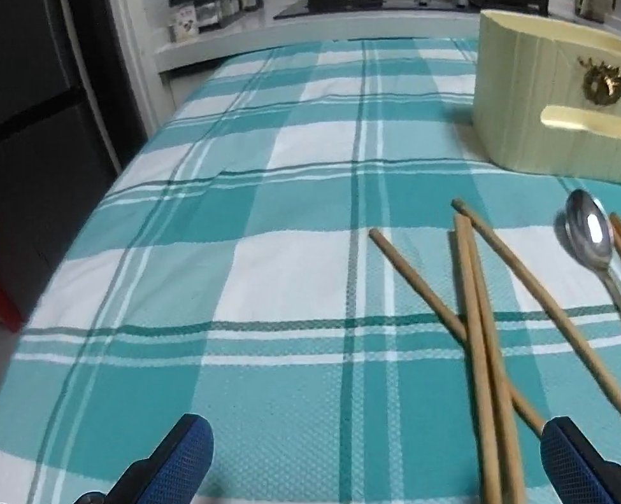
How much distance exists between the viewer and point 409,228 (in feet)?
0.836

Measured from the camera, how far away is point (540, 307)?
19.2cm

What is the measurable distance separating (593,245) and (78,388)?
333 mm

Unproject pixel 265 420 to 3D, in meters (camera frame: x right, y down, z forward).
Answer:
(-0.023, 0.077, 0.170)

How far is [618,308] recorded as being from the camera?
17.6 centimetres

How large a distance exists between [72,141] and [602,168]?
39.29 inches

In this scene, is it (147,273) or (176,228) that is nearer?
(147,273)

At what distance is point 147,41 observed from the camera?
69.2 centimetres

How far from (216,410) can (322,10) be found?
0.853 metres

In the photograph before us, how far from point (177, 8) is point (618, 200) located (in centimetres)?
86.8

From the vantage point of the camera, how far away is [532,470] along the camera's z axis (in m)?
0.127

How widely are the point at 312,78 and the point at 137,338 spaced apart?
0.445 metres

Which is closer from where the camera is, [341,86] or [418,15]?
[341,86]

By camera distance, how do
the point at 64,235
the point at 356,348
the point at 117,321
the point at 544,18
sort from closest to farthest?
the point at 356,348
the point at 117,321
the point at 544,18
the point at 64,235

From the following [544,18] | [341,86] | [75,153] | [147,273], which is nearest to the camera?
[147,273]

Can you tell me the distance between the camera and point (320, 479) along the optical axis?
145 mm

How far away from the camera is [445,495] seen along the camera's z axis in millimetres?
129

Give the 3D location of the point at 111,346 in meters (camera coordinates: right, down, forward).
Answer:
(-0.127, 0.054, 0.219)

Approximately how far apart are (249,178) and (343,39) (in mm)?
520

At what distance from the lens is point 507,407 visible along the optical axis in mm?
146

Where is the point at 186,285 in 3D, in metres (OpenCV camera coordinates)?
(-0.082, 0.020, 0.248)

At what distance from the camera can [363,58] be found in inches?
23.33
